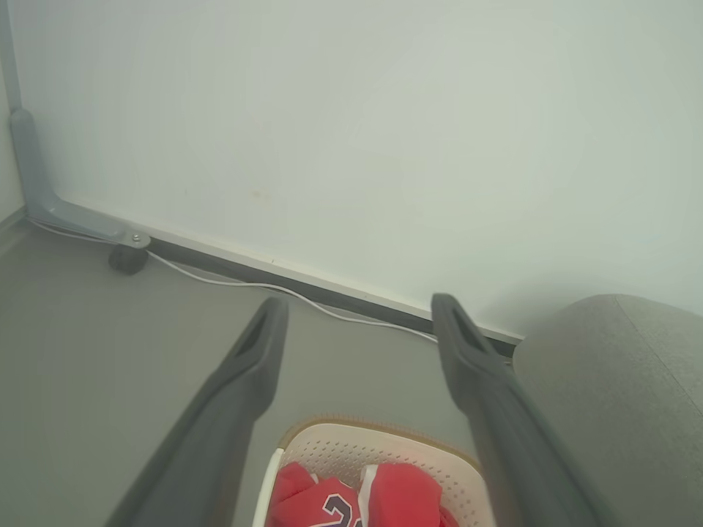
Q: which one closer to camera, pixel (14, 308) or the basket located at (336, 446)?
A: The basket located at (336, 446).
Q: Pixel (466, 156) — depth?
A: 592 millimetres.
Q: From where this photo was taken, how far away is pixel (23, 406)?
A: 473 millimetres.
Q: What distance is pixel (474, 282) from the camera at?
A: 759 millimetres.
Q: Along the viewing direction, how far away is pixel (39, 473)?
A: 423 millimetres.
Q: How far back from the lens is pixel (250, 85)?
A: 548 millimetres.
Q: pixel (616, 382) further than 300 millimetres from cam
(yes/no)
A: Yes.
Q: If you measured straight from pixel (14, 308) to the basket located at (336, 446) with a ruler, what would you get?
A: 559 millimetres.
